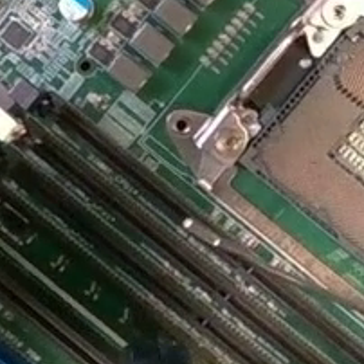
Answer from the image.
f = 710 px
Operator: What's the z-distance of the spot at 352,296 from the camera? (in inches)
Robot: It's roughly 8 inches from the lens.
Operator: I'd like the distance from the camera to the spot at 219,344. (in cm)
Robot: 21 centimeters or so.
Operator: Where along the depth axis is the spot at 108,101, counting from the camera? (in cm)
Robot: 20 centimeters or so.
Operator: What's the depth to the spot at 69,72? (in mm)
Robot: It's 203 millimeters away.
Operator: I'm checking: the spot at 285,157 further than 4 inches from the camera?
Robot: yes
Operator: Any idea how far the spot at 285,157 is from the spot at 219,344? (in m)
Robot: approx 0.06 meters
